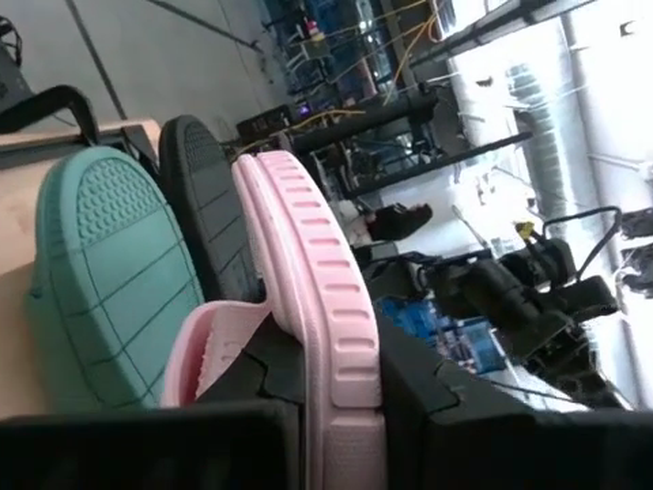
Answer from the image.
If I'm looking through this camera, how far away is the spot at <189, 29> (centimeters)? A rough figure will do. 351 centimeters
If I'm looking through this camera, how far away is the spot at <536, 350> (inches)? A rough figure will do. 17 inches
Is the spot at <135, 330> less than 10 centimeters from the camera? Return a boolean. False
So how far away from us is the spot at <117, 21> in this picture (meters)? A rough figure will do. 2.48 meters
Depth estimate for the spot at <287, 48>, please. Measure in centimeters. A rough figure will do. 519 centimeters
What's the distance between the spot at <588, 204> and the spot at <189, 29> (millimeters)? 3691 millimeters
